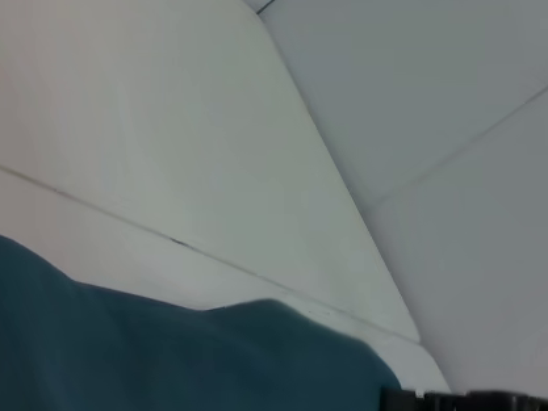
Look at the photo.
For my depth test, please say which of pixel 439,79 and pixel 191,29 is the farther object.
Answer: Pixel 439,79.
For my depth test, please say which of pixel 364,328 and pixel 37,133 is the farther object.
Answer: Pixel 364,328.
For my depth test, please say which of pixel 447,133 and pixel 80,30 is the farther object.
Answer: Pixel 447,133.
